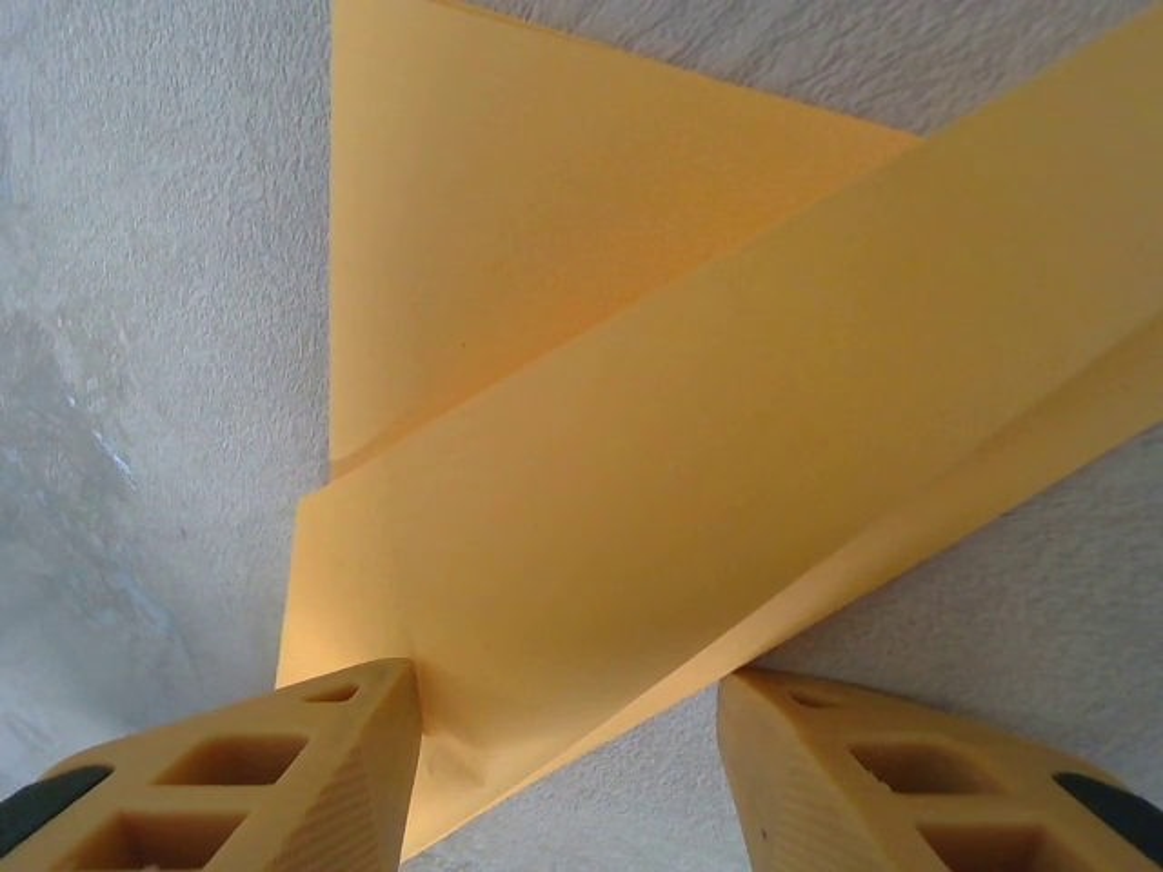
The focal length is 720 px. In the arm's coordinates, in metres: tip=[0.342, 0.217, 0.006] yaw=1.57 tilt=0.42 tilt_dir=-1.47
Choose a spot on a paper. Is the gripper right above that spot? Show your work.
Paper: at (578, 540)
Going straight down, the gripper lands at: (582, 689)
Offset right in the picture ~ 0.000 m
Offset up in the picture ~ 0.026 m
Picture right, in the arm's axes = (cos(yaw), sin(yaw)) = (cos(1.57), sin(1.57)) = (0.001, 1.000)
Picture up, in the arm's axes = (-sin(yaw), cos(yaw)) = (-1.000, 0.001)
Move = offset right * picture right + offset up * picture up = 0.000 * (0.001, 1.000) + 0.026 * (-1.000, 0.001) = (-0.026, 0.000) m
Target = tip + move = (0.342, 0.217) + (-0.026, 0.000) = (0.316, 0.217) m
Distance to move = sqrt((-0.026)**2 + 0.000**2) = 0.026 m
Lined up (within 0.02 m)? 0.026 >= 0.02, so no
